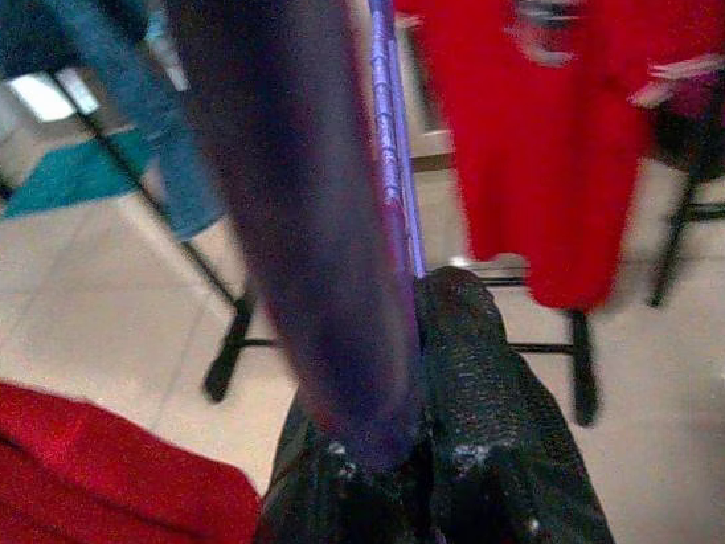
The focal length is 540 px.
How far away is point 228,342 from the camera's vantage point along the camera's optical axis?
101.5 cm

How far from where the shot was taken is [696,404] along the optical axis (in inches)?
31.83

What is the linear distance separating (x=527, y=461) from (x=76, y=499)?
0.251 metres

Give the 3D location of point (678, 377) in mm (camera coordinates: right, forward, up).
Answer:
(495, 833, -166)

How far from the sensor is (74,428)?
252mm

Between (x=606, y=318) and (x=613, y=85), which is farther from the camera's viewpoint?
(x=606, y=318)

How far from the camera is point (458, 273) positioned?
0.086 m

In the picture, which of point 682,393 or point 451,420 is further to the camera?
point 682,393

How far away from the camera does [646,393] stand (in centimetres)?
83.4

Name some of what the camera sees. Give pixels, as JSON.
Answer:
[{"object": "hanger", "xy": [386, 113]}]

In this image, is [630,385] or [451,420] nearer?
[451,420]

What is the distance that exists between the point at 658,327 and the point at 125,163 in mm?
855

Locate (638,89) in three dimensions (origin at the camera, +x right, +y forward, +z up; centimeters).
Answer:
(25.5, 48.9, 16.9)

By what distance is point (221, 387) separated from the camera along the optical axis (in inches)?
38.41

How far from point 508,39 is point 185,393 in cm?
81.3

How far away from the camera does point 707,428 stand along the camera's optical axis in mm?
791

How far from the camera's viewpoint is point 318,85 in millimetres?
48

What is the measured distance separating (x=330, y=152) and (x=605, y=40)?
1.764 ft
